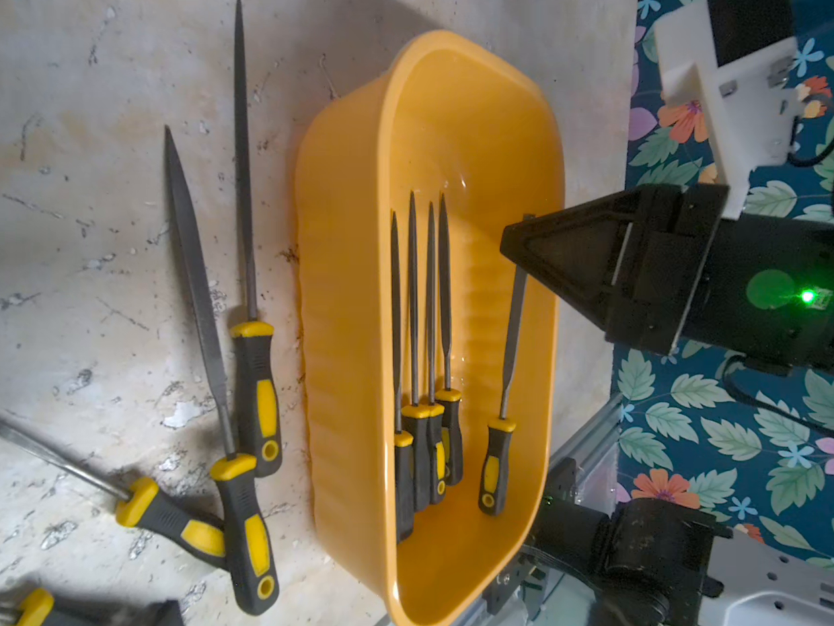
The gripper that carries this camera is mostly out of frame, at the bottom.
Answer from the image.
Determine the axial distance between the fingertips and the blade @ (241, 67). About 0.149 meters.
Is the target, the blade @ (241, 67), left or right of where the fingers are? Left.
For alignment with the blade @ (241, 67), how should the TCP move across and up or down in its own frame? Left: 0.060 meters, up: 0.107 meters.
